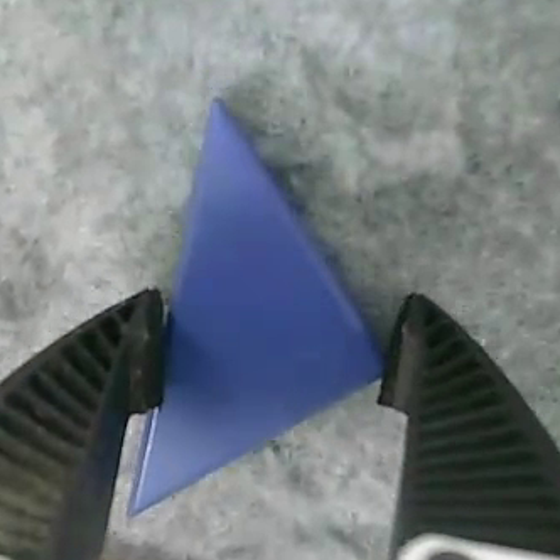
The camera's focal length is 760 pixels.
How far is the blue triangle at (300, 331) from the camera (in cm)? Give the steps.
Physical span ~ 3.1 cm
Edges: (171, 307), (375, 346)
Apparent span = sqrt((375 - 171)**2 + (346 - 307)**2) = 208 px
Distance from the camera = focal length * physical span / apparent span = 760 * 3.1 / 208 = 11.3 cm
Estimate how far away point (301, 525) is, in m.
0.125
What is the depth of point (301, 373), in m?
0.115
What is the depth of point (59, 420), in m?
0.095
